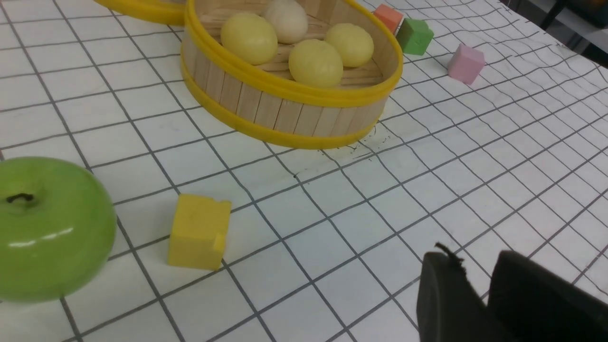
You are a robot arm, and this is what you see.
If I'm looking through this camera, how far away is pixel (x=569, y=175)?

Around 20.2 inches

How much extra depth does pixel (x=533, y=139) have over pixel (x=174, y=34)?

Around 3.0 inches

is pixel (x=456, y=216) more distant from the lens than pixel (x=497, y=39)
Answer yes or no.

No

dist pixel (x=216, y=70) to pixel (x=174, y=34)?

Around 5.4 inches

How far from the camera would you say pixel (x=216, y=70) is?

Around 14.7 inches

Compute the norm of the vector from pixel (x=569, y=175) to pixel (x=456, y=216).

Around 8.2 inches

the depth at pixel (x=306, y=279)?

Around 12.2 inches

